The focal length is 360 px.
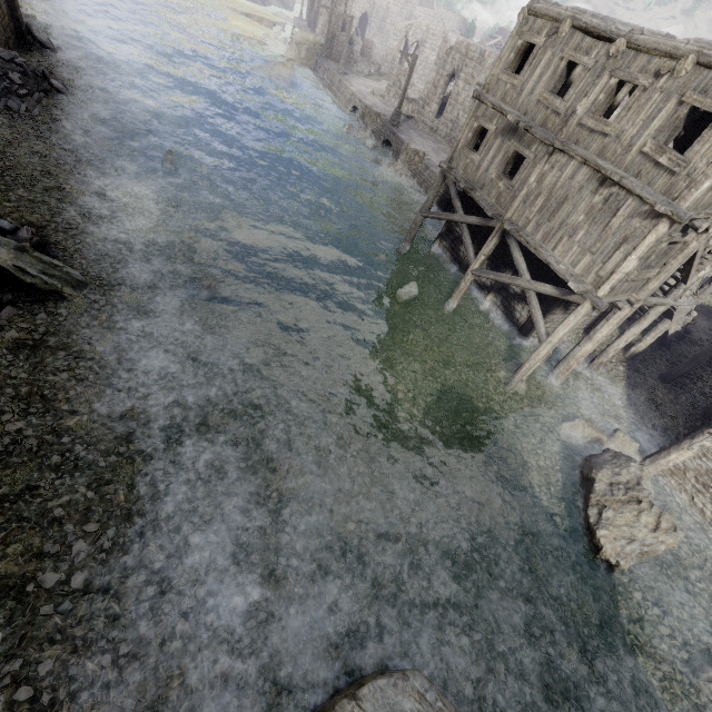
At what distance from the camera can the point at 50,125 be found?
16.4 metres

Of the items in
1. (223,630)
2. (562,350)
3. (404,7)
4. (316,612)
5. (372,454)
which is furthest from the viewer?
(404,7)

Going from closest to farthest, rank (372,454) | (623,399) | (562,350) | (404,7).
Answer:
(372,454), (623,399), (562,350), (404,7)

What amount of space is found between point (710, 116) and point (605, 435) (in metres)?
10.0

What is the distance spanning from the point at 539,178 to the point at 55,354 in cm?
1565

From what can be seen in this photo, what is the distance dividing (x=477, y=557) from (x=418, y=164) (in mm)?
27406

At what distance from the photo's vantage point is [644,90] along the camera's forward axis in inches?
385

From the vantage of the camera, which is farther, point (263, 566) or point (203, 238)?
point (203, 238)

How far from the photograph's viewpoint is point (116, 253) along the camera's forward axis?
12352 mm

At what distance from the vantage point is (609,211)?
10695 millimetres

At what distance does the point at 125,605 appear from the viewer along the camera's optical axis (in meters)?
6.22

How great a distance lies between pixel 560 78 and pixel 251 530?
16456 mm

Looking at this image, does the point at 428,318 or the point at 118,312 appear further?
the point at 428,318

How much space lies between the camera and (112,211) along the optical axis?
13930mm

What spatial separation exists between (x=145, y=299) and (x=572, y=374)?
16785mm

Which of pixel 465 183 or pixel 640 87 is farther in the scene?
pixel 465 183

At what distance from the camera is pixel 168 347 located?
1048 cm

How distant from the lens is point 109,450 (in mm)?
7832

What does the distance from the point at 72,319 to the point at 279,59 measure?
165ft

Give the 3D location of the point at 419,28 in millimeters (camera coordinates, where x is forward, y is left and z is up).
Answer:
(45656, -8204, 42018)

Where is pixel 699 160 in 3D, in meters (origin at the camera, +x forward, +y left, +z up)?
(8.88, -8.56, 4.87)

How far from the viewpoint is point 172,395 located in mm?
9453

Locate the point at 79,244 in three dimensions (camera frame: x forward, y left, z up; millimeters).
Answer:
(11875, 9222, 3729)
